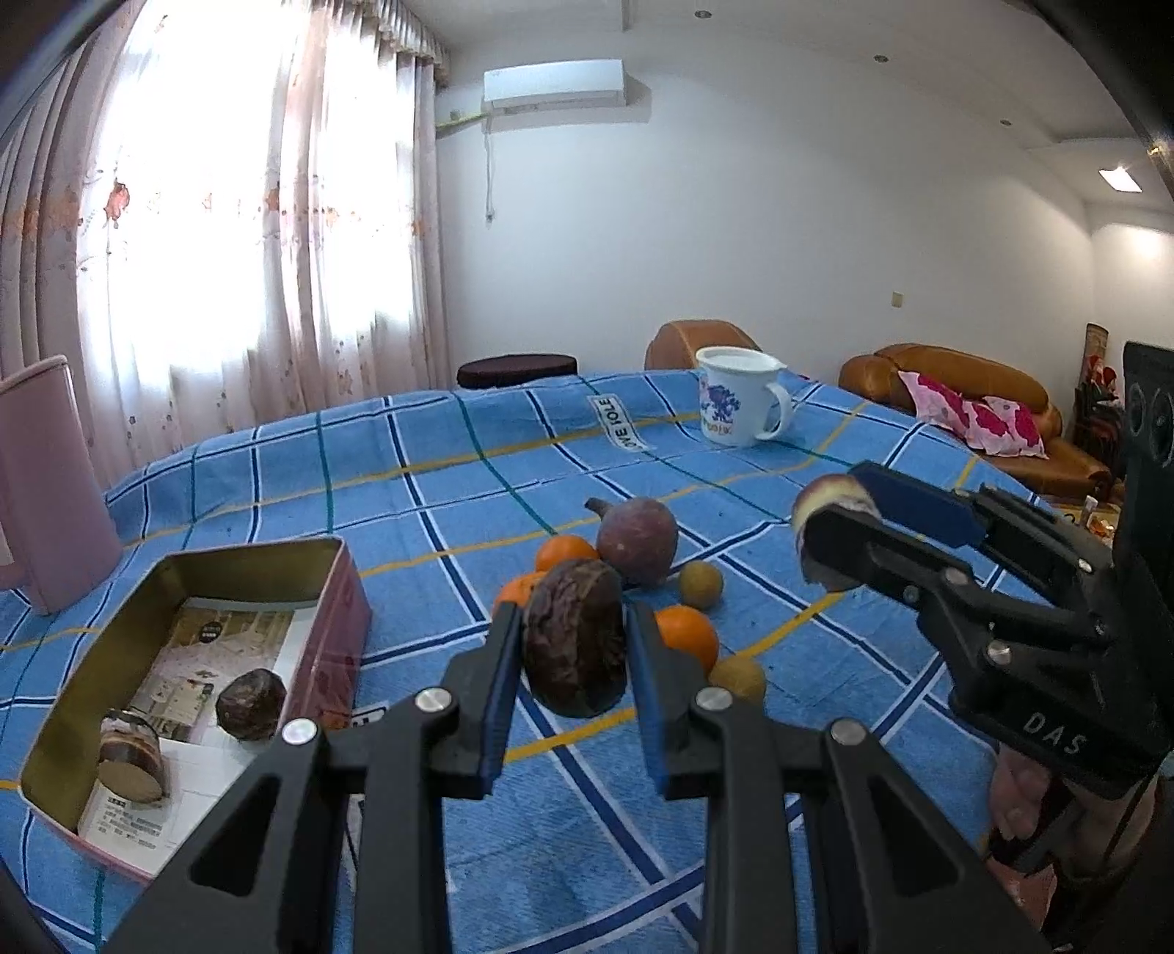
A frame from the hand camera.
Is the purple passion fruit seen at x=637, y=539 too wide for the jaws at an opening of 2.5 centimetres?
Yes
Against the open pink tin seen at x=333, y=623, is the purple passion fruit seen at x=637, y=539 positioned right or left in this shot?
right
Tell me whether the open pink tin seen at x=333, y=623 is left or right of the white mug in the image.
left
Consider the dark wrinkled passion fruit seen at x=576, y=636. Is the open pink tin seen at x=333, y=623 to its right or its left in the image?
left
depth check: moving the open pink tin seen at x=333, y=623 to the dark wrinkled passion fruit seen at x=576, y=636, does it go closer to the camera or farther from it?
closer
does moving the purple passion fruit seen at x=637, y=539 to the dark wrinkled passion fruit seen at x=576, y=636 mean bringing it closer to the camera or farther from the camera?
closer
